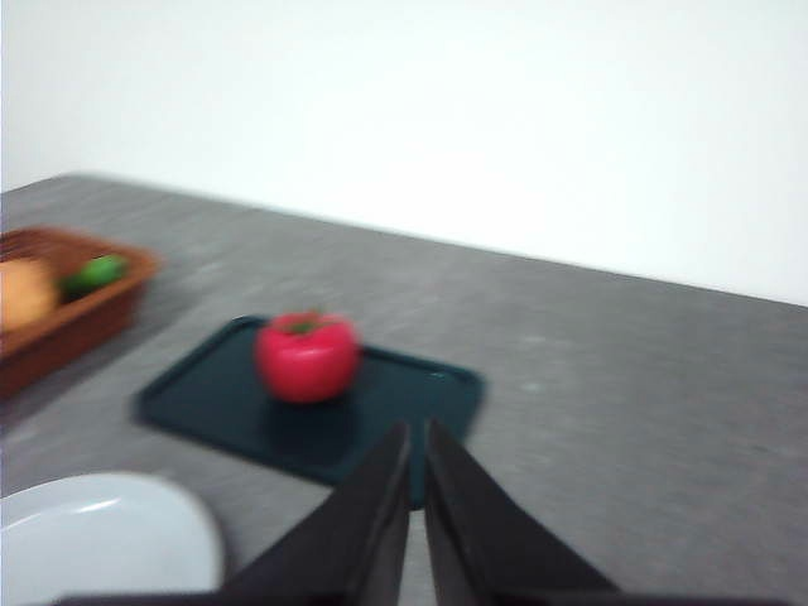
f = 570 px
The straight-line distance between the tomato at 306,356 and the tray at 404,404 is 4 in.
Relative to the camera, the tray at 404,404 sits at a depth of 19 in.
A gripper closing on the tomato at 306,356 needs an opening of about 3 in.
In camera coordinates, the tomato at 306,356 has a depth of 17 in.
